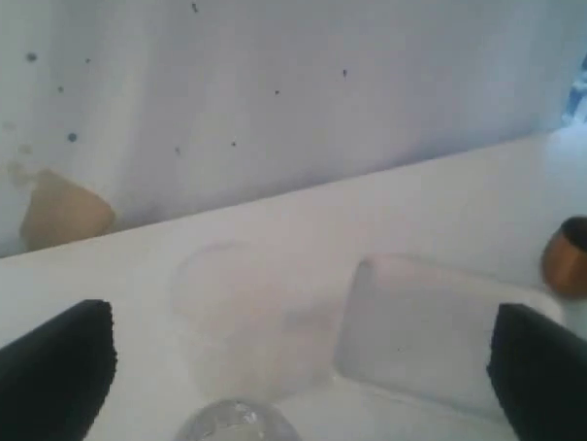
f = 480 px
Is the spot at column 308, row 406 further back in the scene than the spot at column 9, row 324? No.
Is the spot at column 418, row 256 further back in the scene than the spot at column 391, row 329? Yes.
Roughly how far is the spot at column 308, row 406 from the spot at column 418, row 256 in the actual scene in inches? Straight-line distance, the spot at column 308, row 406 to the spot at column 418, row 256: 9.8 in.
